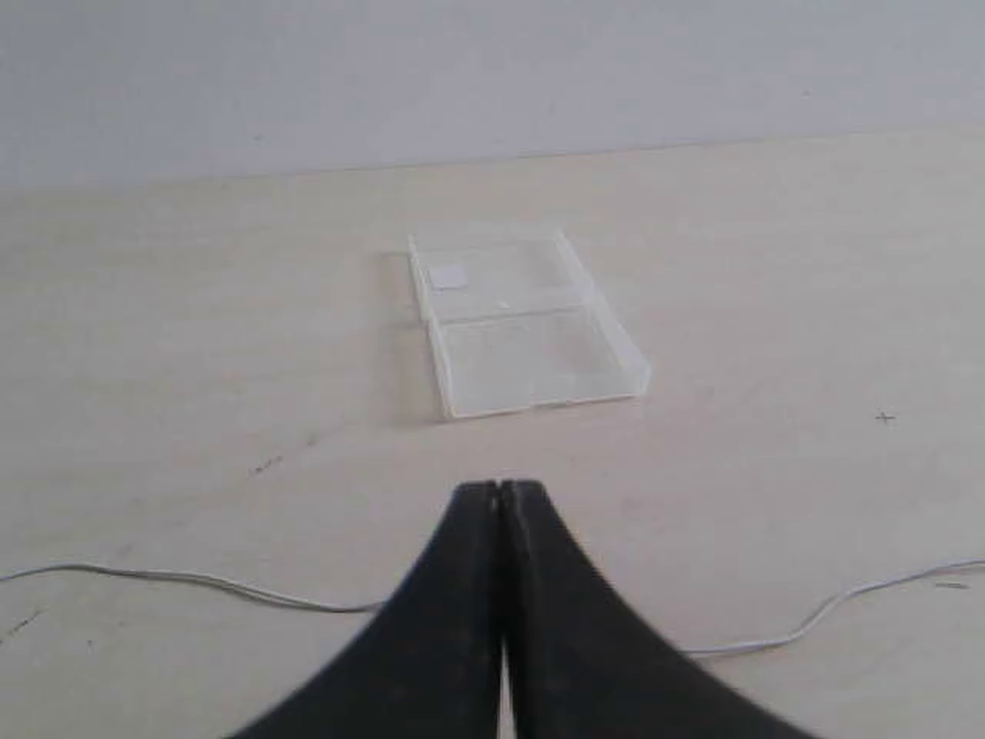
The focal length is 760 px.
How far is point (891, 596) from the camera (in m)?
0.311
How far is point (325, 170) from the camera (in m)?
0.659
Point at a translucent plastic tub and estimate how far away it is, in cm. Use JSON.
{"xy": [525, 334], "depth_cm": 45.9}
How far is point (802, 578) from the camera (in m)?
0.318
